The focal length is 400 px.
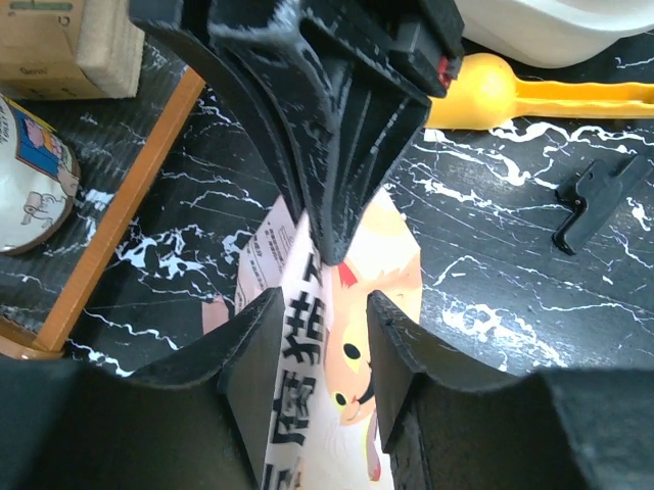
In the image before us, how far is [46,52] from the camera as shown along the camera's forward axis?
311 mm

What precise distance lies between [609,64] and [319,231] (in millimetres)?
356

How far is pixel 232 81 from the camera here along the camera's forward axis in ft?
0.381

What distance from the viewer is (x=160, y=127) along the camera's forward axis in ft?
1.143

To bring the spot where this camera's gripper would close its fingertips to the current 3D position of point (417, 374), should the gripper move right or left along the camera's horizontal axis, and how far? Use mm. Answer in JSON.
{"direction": "right", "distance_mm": 18}

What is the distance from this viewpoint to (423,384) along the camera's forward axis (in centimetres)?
6.7

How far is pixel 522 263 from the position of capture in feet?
1.044

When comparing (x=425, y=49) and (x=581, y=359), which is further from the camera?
(x=581, y=359)

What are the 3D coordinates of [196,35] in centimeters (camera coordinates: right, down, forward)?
(-3.3, -5.3, 9.8)

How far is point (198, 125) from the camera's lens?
1.222 ft

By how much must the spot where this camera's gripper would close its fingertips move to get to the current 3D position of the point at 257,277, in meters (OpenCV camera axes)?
(-0.038, -0.003, 0.075)

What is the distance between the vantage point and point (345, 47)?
0.097 meters

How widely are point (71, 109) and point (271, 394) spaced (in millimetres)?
389

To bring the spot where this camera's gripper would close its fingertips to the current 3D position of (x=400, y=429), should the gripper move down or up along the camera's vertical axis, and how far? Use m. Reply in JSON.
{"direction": "down", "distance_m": 0.018}

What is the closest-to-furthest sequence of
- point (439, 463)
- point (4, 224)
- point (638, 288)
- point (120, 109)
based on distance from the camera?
point (439, 463) < point (4, 224) < point (638, 288) < point (120, 109)

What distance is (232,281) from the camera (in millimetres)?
335

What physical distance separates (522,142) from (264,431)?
329mm

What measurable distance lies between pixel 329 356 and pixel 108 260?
0.248 meters

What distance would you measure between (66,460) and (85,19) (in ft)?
1.297

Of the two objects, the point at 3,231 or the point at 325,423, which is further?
the point at 3,231

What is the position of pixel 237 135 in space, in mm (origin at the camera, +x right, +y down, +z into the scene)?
(-84, -105, 366)

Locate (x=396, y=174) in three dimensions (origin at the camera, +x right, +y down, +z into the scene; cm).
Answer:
(5.9, -6.5, 34.5)

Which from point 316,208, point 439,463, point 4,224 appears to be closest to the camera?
point 439,463

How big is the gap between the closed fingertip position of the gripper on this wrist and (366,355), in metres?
0.080

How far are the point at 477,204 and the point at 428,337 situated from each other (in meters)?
0.261

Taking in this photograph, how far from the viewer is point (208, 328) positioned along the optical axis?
1.073ft

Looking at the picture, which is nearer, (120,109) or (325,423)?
(325,423)
